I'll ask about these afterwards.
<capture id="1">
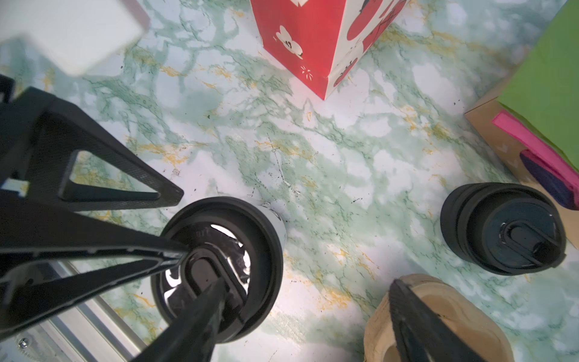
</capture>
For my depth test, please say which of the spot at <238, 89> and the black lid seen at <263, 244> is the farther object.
The spot at <238, 89> sits farther back.
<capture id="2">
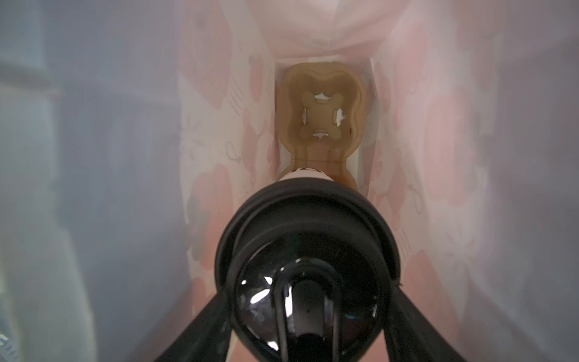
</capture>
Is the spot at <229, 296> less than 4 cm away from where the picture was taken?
No
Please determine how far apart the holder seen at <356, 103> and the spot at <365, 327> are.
That's roughly 21.0 cm.
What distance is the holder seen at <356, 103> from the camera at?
It's 23.8 cm away.
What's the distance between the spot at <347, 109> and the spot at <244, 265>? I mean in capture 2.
Close to 21.3 cm.
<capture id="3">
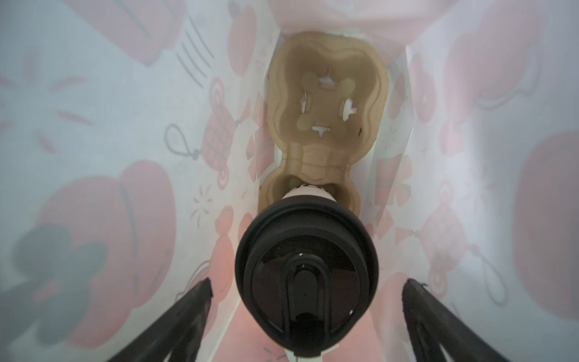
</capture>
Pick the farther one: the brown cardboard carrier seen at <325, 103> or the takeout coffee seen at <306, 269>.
The brown cardboard carrier is the farther one.
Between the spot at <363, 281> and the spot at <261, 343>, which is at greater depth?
Looks like the spot at <261, 343>.
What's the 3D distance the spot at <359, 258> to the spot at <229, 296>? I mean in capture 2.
roughly 5.5 cm
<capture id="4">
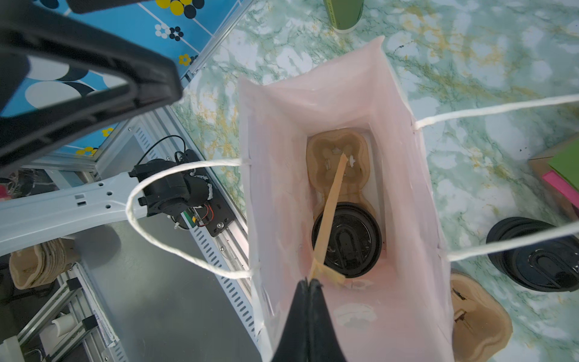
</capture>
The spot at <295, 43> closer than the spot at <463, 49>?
No
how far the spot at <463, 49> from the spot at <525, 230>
Looks like 29.0 cm.
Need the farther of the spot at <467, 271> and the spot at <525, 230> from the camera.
The spot at <467, 271> is more distant.
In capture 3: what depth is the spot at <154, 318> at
8.4 cm from the camera.
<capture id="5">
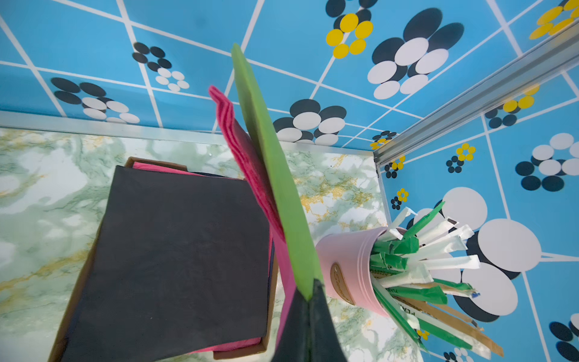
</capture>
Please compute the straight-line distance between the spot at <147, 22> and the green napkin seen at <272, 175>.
That's roughly 23.9 cm.
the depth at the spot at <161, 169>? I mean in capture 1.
Around 25.5 cm.
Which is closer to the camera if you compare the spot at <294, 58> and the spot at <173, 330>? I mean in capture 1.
It's the spot at <173, 330>.
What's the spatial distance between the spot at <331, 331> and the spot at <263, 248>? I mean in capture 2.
Close to 4.3 cm.
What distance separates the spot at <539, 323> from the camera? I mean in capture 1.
The spot at <539, 323> sits about 23.7 cm away.
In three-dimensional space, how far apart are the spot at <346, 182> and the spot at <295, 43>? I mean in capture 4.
Estimated: 30.5 cm.
